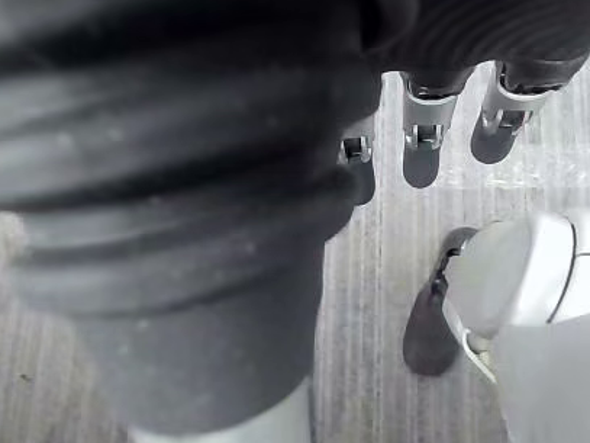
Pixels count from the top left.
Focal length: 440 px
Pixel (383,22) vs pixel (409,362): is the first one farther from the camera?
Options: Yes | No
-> No
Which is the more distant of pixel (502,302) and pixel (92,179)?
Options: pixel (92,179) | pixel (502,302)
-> pixel (502,302)
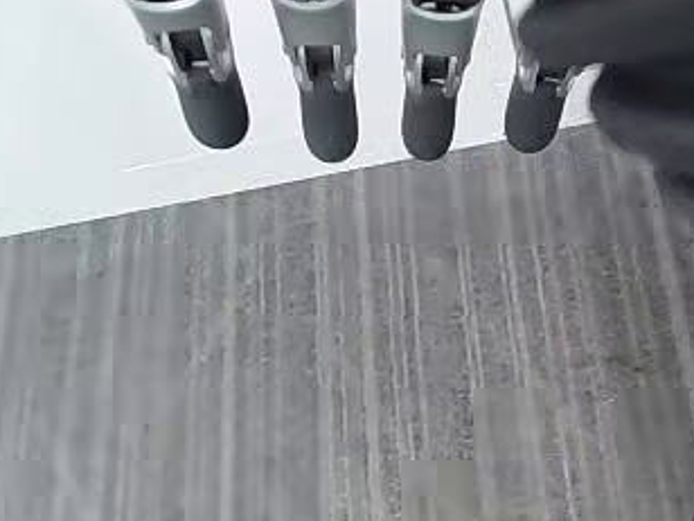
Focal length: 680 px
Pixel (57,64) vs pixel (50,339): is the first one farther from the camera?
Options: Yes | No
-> No
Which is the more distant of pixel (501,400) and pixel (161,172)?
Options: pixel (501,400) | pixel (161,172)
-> pixel (161,172)
